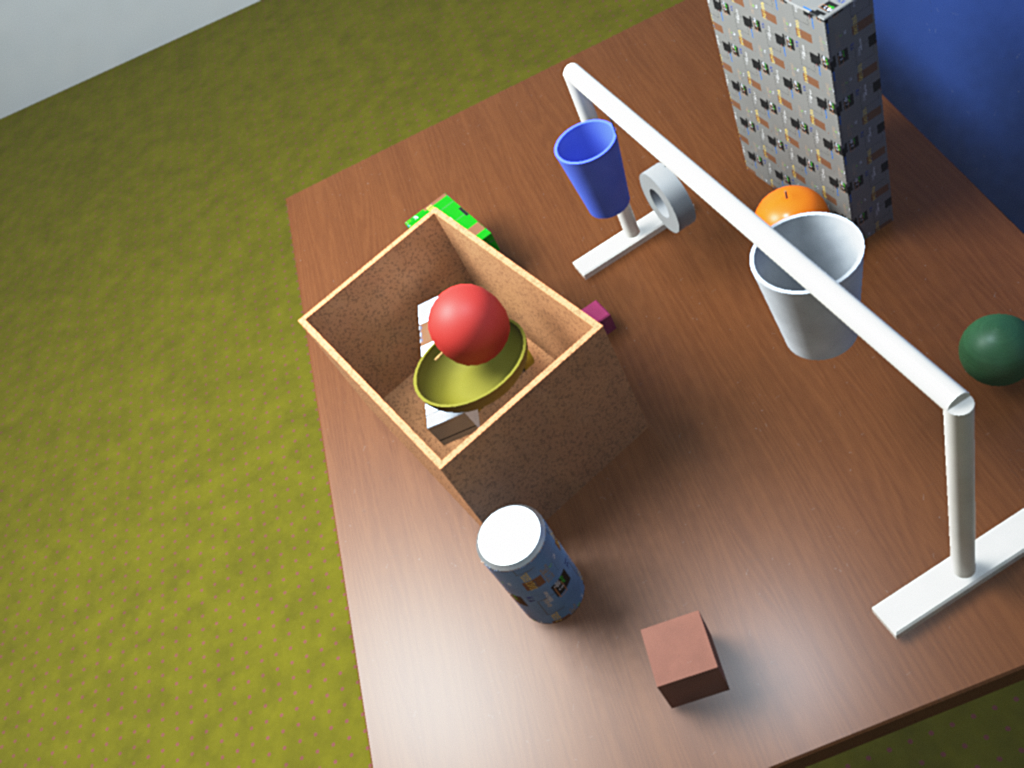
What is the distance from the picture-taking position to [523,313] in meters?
1.086

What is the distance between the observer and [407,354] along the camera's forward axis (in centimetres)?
117.3

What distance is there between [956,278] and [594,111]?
0.414 m

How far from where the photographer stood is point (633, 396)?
0.980 m

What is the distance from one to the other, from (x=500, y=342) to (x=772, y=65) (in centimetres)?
39.5

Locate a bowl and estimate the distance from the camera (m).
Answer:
(470, 381), 1.004 m

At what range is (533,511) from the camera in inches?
33.97

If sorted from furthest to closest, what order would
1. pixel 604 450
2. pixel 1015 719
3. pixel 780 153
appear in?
pixel 1015 719, pixel 780 153, pixel 604 450

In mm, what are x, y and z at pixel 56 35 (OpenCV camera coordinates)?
(-1661, -1271, 3532)

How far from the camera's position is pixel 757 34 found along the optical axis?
972 millimetres

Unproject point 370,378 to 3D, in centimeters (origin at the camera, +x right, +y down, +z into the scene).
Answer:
(-16.9, -0.7, 115.8)

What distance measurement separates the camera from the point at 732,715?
815 mm

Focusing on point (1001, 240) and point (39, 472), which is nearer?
point (1001, 240)

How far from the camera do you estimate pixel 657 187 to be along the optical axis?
0.900 meters

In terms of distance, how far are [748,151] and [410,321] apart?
45.4 centimetres

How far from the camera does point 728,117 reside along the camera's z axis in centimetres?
126.9

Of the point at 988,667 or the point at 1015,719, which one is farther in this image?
the point at 1015,719

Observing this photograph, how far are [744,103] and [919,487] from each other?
0.477 m
